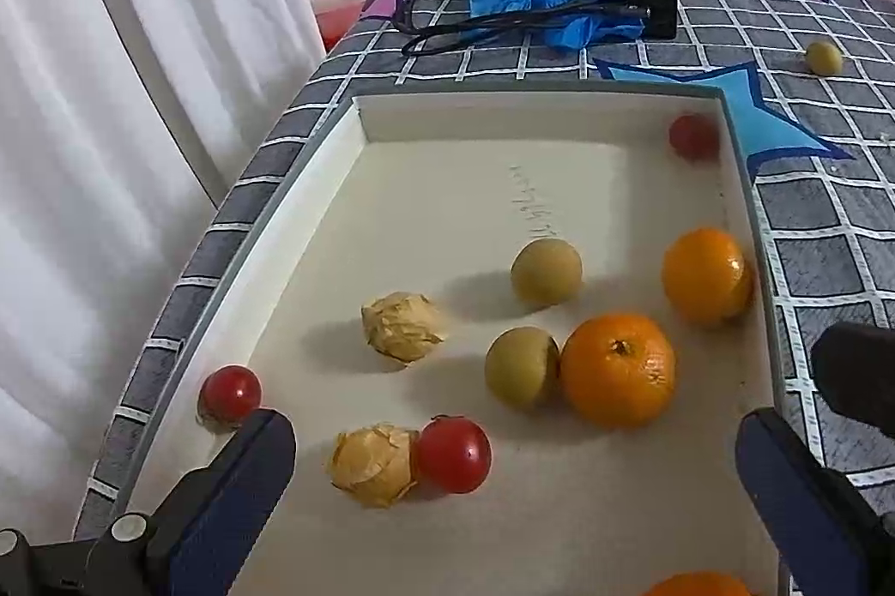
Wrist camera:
> Where would the yellow fruit located at x=825, y=56 land, top or bottom, once the image is given a quarter-turn counterclockwise?
Top.
> Sweeping upward from the bottom border of the picture, would the yellow fruit located at x=825, y=56 be reached after the red tomato located at x=452, y=454?
Yes.
> If this shot were displayed mirrored, like a selfie preview, is the red tomato located at x=452, y=454 on the left or right of the yellow fruit located at x=825, y=56?
Right.
